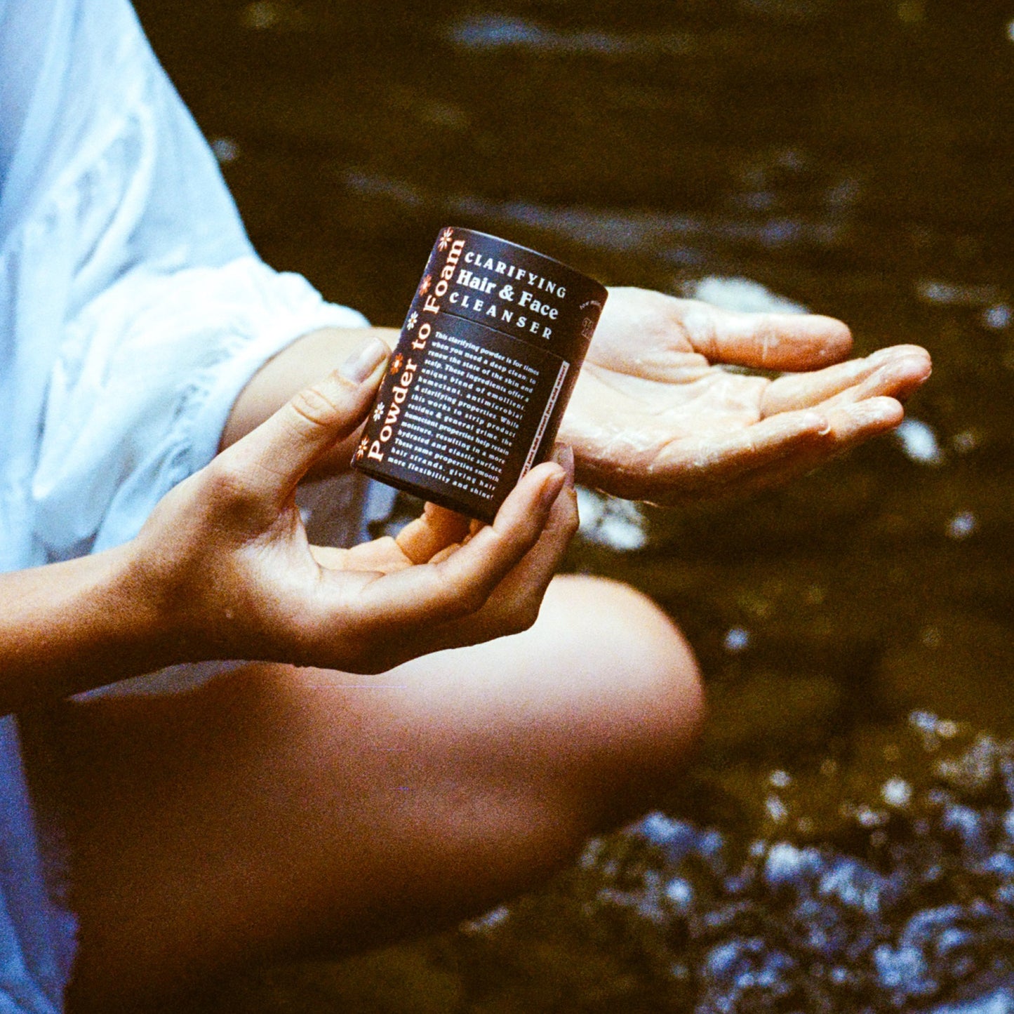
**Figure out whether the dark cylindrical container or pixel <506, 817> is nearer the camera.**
the dark cylindrical container

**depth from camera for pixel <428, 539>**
24.9 inches

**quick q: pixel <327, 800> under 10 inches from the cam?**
no

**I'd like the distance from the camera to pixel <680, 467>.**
26.0 inches

